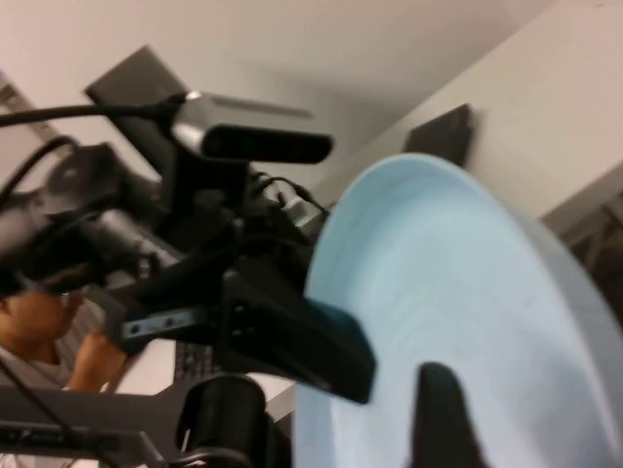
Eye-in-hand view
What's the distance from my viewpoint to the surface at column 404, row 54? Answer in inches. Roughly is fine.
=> 40
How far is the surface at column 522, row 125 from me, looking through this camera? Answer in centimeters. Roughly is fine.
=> 75
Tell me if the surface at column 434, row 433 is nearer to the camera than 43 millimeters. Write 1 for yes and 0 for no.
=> 0
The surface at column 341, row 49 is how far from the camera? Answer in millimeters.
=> 1002
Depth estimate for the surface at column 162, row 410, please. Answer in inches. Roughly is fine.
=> 19
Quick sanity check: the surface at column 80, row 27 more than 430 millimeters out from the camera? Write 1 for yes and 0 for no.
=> 1
